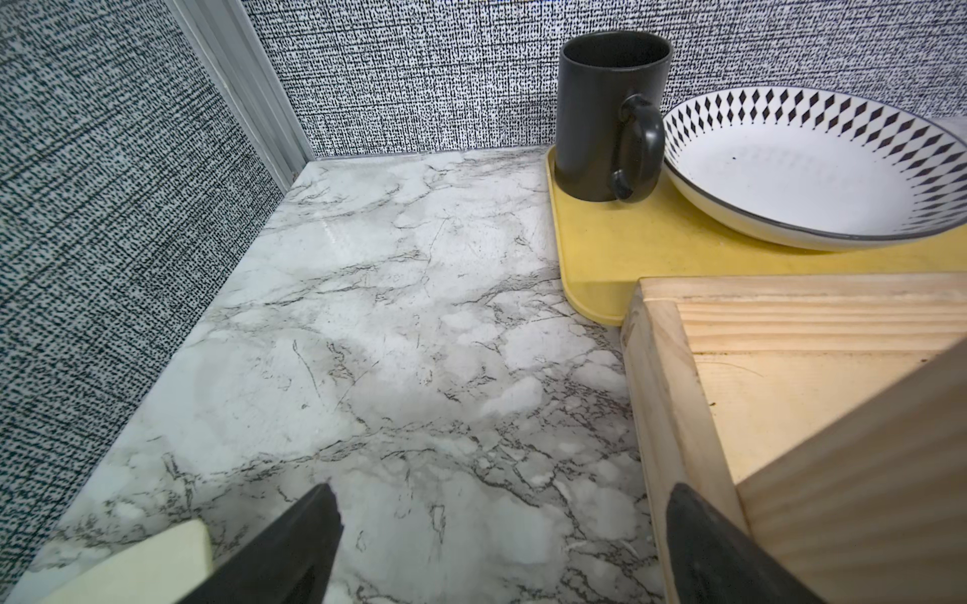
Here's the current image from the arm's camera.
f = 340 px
Choose right or left: which side of the black mug is the bare patterned plate near (x=814, y=168) on in the image?
(A) left (B) right
Answer:
(B) right
To get to the bare patterned plate near (x=814, y=168), must the yellow tray near (x=652, y=237) move right or left in the picture?
(A) left (B) right
Answer:
(B) right
Check this for me: is the black mug narrower than 10 cm?
(A) Yes (B) No
Answer:
(A) Yes
